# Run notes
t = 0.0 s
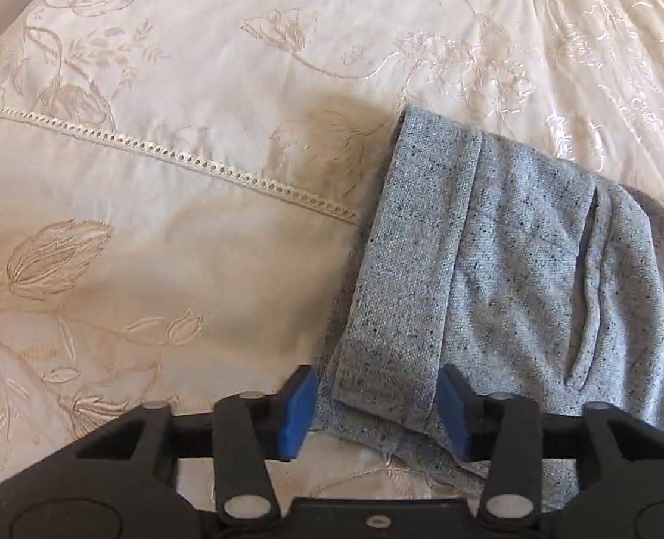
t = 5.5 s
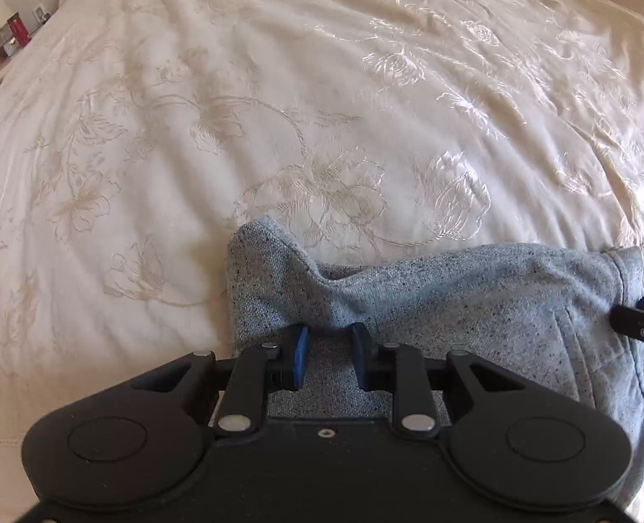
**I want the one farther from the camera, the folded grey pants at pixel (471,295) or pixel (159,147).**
pixel (159,147)

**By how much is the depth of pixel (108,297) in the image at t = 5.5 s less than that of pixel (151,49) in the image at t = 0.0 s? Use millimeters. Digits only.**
74

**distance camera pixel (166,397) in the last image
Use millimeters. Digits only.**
65

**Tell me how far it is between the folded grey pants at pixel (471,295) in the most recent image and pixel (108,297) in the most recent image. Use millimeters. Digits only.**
224

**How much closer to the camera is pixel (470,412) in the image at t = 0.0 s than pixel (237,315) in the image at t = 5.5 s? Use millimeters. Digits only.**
48

